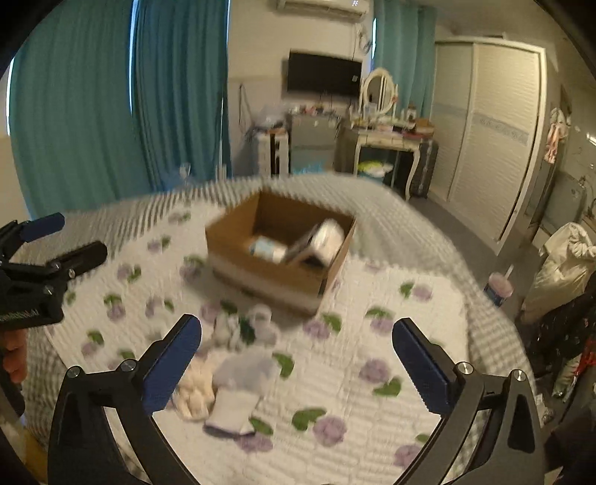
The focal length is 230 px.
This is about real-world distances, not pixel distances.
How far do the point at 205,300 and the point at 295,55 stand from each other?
85.81 inches

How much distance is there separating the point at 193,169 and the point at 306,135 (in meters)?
1.180

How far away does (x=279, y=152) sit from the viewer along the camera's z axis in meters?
1.773

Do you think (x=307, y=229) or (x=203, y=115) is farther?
(x=203, y=115)

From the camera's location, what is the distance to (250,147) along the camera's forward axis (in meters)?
2.062

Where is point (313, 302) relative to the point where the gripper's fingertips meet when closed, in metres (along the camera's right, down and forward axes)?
(0.024, 0.044, 0.221)

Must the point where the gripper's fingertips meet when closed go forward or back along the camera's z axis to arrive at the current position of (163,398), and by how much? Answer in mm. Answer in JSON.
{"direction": "back", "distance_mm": 67}

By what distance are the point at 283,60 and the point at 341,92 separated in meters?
0.647

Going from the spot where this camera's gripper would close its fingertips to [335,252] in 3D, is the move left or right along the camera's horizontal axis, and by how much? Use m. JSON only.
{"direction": "right", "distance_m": 0.059}

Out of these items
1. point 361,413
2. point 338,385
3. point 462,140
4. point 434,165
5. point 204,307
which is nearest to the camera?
point 361,413

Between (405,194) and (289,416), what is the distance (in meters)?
2.501

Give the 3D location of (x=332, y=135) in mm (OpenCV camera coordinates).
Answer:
(314, -1019, 1844)

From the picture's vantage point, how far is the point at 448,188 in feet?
6.870

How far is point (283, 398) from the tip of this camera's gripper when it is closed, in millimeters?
206

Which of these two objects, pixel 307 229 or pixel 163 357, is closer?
pixel 163 357

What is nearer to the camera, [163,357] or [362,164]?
[163,357]

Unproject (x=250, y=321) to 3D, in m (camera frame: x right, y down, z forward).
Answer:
(-0.070, 0.106, 0.325)

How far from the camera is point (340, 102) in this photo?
1937mm

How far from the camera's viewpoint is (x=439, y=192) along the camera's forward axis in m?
2.243

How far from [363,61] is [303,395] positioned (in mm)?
2611

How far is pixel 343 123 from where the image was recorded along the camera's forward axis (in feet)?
6.521

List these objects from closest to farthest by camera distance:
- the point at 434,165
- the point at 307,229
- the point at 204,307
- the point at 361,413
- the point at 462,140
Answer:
the point at 361,413 < the point at 204,307 < the point at 307,229 < the point at 462,140 < the point at 434,165

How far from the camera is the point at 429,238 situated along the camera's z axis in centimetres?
52.3

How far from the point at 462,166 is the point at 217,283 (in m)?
2.522

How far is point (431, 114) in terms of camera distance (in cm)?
205.1

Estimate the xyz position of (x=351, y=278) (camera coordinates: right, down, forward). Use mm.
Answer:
(107, 56, 447)

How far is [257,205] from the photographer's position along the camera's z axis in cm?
49.8
